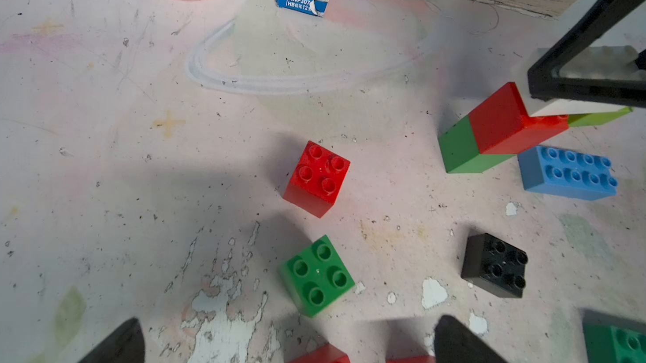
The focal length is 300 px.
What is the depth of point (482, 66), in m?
0.299
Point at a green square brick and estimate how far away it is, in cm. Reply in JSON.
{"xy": [464, 159], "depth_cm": 23.1}
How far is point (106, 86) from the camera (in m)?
0.244
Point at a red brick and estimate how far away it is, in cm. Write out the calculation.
Position in the image: (508, 131)
Endpoints: (499, 88), (530, 147)
Span in the image = √((530 - 499)² + (147 - 88)²) = 67 px
Physical span ≈ 4.5 cm
Depth = focal length · physical span / span in the image = 300 · 4.5 / 67 = 20.1 cm
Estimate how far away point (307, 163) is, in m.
0.197
